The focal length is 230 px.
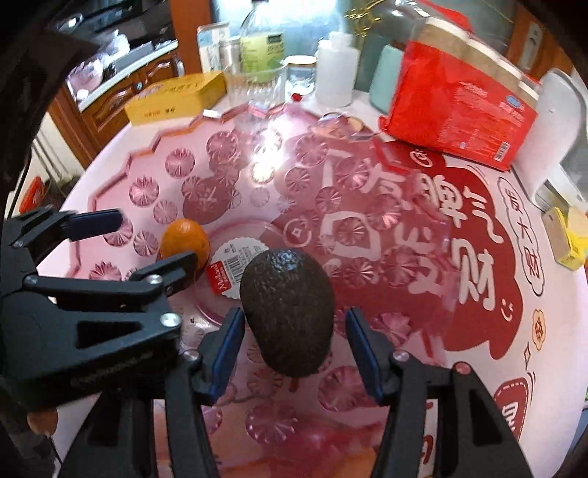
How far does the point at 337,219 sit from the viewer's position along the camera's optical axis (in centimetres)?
18.8

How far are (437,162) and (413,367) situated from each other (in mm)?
305

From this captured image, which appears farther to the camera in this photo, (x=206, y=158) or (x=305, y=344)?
(x=206, y=158)

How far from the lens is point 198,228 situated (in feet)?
0.526

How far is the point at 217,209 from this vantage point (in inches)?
8.07

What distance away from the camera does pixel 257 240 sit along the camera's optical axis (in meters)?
0.191

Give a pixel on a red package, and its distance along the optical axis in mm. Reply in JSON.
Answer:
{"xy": [459, 107], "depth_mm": 186}

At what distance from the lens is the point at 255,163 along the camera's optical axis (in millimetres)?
199

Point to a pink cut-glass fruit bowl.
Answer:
(154,177)

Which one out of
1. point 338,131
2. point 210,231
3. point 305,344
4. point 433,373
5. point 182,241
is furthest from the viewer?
point 210,231

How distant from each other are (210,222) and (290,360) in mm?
155

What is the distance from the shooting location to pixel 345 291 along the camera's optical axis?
176mm

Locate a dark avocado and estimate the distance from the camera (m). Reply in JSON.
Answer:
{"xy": [289, 313], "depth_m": 0.092}

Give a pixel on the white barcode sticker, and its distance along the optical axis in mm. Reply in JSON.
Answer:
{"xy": [235, 257], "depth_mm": 182}

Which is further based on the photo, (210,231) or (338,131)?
(210,231)

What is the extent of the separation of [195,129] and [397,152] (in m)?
0.248

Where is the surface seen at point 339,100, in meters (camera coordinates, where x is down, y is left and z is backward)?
(-0.245, -0.072, -0.296)

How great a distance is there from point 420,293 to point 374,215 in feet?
0.271

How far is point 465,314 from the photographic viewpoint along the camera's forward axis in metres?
0.165

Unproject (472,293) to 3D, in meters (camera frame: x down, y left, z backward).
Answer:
(0.041, -0.180, -0.173)

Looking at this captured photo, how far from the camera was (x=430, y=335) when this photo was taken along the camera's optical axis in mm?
158
